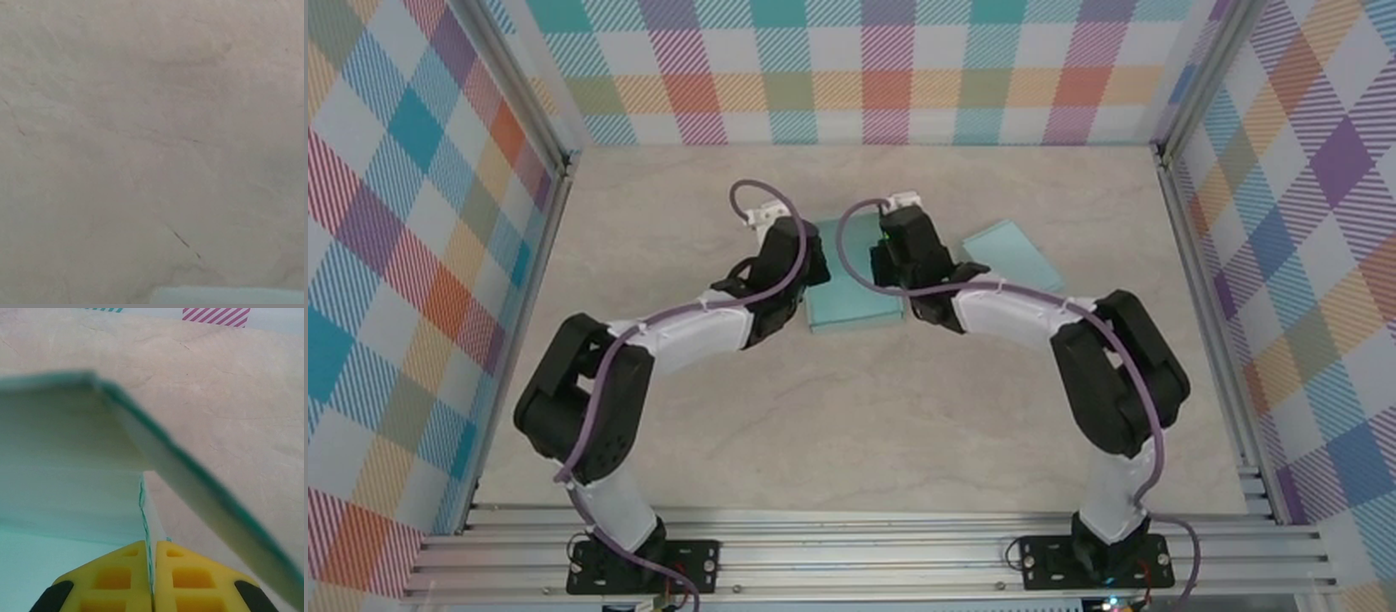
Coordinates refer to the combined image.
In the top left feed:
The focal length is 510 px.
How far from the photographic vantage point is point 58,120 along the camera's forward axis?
0.25 metres

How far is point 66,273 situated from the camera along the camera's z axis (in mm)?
215

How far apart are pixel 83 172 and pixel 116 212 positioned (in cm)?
2.5

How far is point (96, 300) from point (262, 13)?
0.23 m

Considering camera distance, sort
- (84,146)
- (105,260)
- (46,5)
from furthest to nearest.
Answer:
(46,5)
(84,146)
(105,260)

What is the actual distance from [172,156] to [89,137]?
4.4 centimetres

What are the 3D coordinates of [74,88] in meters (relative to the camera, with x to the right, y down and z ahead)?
(-0.041, -0.033, 0.264)

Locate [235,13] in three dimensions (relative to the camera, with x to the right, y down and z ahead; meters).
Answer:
(0.055, -0.091, 0.339)

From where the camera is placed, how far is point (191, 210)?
9.92 inches

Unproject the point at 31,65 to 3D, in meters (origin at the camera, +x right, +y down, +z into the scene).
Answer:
(-0.063, -0.045, 0.262)

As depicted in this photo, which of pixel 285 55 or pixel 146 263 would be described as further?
pixel 285 55

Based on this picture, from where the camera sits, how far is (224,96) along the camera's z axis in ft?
0.98

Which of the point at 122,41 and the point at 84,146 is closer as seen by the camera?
the point at 84,146

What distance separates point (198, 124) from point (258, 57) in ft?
0.25

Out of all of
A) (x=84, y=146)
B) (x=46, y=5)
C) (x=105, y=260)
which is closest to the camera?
(x=105, y=260)

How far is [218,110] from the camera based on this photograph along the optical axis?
291 millimetres

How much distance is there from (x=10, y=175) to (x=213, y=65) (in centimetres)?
14.3

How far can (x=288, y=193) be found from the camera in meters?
0.28

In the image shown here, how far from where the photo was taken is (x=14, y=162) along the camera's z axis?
0.23 meters

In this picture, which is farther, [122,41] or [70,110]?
[122,41]

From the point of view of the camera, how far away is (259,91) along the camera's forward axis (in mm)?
310

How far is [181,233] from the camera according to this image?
0.24 m

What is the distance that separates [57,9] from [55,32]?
18mm
